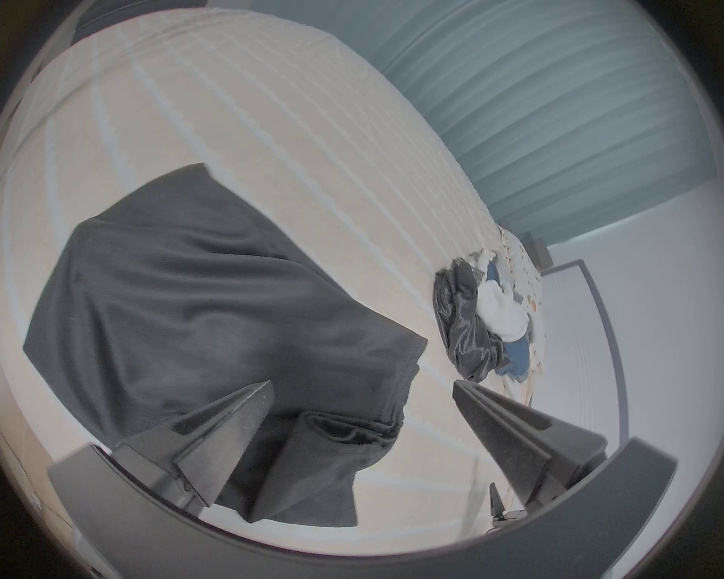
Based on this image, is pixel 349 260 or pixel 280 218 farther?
pixel 349 260

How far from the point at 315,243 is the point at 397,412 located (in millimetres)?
196

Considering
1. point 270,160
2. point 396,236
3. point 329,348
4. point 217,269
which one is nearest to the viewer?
point 217,269

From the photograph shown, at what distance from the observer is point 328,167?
0.23m

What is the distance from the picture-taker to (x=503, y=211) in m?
1.20

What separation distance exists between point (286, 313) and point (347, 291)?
0.240 ft

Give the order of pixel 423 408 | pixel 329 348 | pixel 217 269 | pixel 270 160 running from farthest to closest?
pixel 423 408
pixel 270 160
pixel 329 348
pixel 217 269

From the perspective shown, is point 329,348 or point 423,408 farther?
point 423,408

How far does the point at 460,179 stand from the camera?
2.397ft

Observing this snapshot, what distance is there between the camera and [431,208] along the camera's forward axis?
1.319 ft

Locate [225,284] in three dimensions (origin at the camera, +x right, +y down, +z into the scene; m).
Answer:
(-0.096, -0.004, 0.121)

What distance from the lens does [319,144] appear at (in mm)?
237

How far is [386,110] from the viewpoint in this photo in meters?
0.46

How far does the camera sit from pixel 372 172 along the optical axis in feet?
0.97

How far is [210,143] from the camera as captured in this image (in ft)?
0.46

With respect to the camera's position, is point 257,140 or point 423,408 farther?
point 423,408

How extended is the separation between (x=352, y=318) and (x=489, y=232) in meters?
0.85

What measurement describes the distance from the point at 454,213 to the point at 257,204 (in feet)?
1.69

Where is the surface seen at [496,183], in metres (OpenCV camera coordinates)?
(0.930, -0.736, 1.077)

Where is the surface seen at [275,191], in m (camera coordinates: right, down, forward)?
(-0.088, -0.101, 0.179)

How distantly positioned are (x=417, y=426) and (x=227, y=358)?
0.23 metres

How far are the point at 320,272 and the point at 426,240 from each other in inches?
9.27

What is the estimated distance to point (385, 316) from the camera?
0.23 metres
